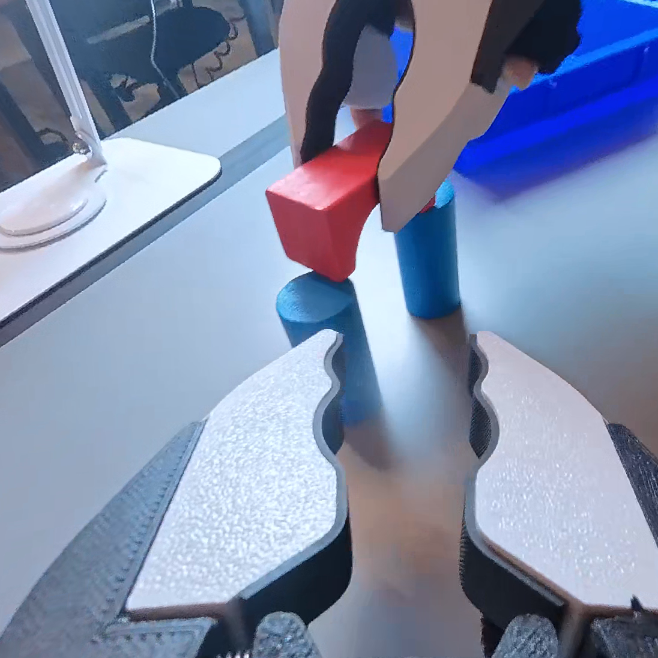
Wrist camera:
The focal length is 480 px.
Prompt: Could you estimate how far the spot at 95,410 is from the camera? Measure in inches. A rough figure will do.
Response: 10in

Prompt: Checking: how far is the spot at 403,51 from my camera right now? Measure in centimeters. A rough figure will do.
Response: 38cm

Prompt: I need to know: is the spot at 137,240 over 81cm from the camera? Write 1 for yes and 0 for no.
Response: 0

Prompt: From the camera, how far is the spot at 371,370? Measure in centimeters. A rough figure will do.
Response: 20cm

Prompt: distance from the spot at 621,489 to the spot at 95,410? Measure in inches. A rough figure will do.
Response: 10in

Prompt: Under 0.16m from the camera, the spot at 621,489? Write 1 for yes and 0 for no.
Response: 1

